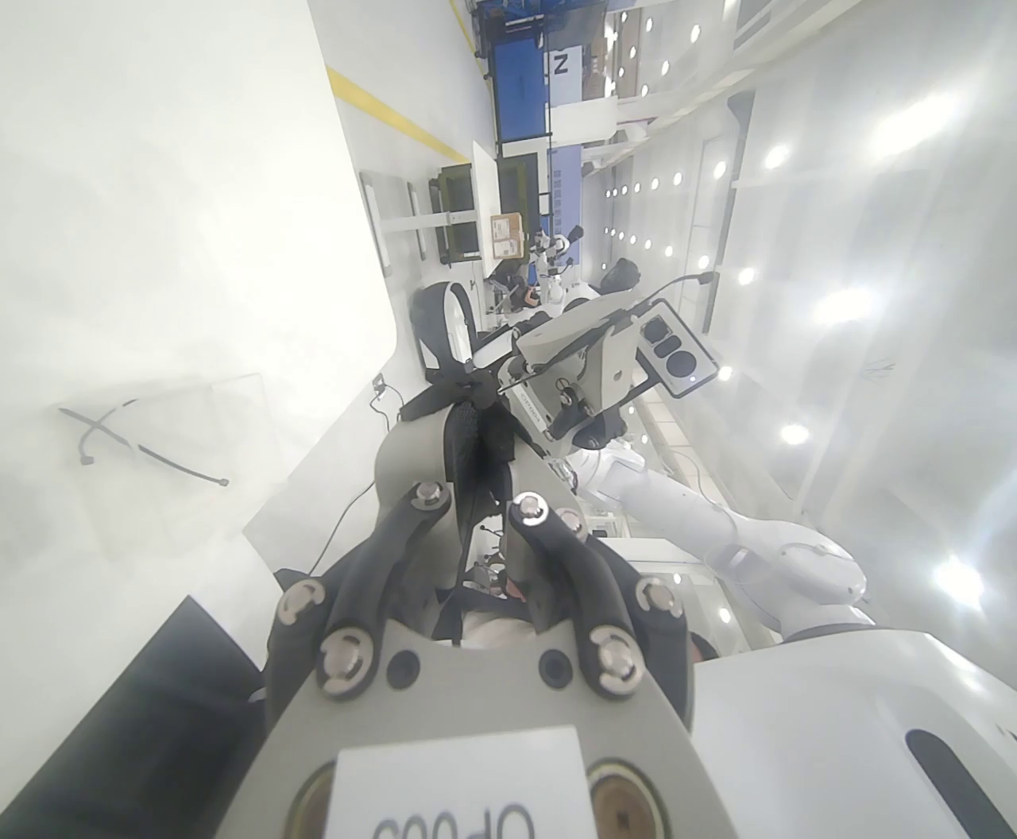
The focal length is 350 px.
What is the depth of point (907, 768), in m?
0.26
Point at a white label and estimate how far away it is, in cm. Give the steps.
Location: (517, 785)
Edges: (334, 782), (586, 782)
Apparent size = 586 - 334 = 252 px
Real size ≈ 3.4 cm
Depth = focal length * real size / apparent size = 350 * 3.4 / 252 = 4.7 cm
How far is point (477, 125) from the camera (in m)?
4.28
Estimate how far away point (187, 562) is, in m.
0.24
